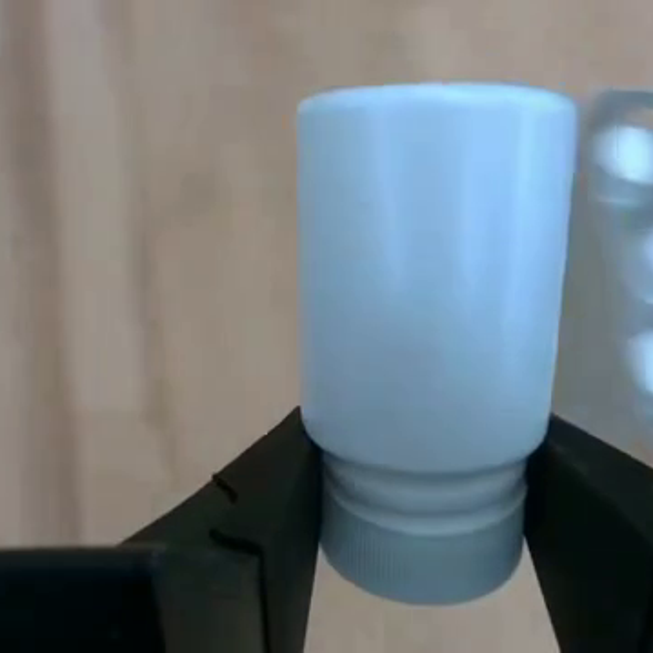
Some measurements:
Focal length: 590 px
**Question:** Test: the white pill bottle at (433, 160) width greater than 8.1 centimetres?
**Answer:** No.

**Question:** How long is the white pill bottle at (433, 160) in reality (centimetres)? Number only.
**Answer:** 7.0

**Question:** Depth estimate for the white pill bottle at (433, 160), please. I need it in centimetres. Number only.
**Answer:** 6.8

